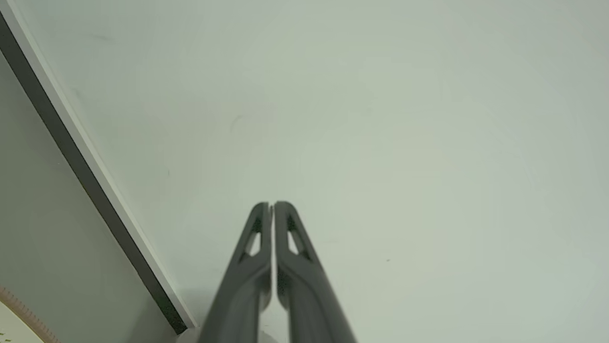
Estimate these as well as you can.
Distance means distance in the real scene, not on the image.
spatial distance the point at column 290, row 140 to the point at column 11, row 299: 19 in
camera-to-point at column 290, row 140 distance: 25 in
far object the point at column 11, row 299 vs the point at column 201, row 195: the point at column 201, row 195
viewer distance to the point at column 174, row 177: 26 in
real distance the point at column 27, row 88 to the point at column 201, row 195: 15 in
